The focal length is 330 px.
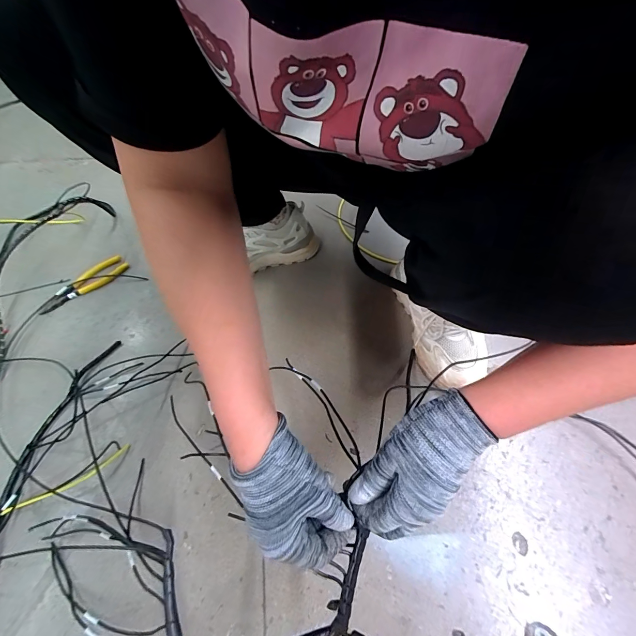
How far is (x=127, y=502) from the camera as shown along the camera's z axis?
1.404 feet

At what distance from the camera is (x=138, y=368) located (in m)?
0.525

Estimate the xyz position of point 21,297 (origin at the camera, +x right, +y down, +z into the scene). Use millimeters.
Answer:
(-542, -38, 604)

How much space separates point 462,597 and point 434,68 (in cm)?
48.9

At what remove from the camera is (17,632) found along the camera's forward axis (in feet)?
1.192

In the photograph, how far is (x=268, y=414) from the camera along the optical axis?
25.4 cm

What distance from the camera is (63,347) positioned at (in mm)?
555

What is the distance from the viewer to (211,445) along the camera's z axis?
18.53 inches

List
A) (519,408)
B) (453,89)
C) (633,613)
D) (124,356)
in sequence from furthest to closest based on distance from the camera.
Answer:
(124,356) → (633,613) → (519,408) → (453,89)

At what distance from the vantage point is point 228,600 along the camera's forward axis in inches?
14.72

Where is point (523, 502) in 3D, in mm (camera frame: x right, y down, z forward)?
(258, 231, 413)

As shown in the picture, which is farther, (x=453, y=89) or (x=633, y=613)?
(x=633, y=613)

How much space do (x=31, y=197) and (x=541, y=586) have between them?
1.222 meters

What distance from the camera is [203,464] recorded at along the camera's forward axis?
1.491 ft

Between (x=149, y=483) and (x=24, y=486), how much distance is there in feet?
0.528

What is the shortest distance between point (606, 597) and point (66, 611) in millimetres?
602

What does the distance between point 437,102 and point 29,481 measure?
609 millimetres

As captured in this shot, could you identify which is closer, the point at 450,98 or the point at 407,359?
the point at 450,98

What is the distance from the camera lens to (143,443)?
472 millimetres

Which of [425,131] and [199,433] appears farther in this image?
[199,433]

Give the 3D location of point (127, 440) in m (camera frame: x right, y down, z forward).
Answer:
(-0.275, 0.177, 0.475)

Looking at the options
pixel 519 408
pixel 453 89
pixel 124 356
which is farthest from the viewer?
pixel 124 356

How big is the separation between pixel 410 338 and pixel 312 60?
1.461 feet
